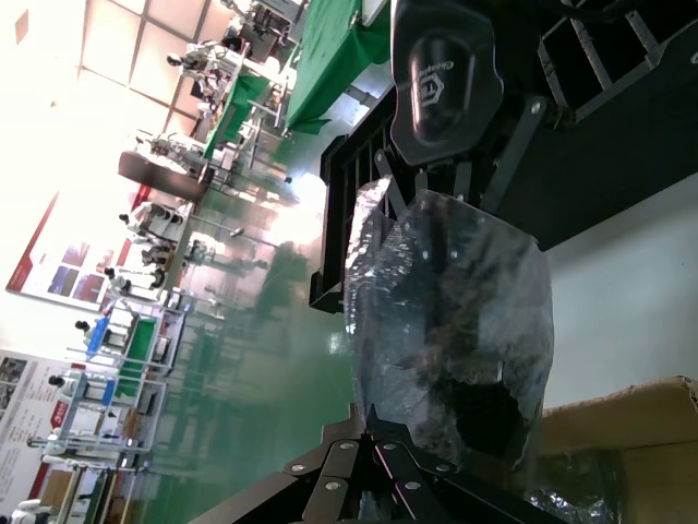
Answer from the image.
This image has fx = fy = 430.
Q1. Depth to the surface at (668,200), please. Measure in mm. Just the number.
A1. 409

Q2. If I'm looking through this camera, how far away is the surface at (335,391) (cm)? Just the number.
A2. 229.7

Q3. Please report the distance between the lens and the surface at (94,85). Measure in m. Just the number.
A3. 6.879

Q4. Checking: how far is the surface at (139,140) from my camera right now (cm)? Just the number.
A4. 648.5

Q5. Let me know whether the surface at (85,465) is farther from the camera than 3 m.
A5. yes

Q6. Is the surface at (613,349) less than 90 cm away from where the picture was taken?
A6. yes

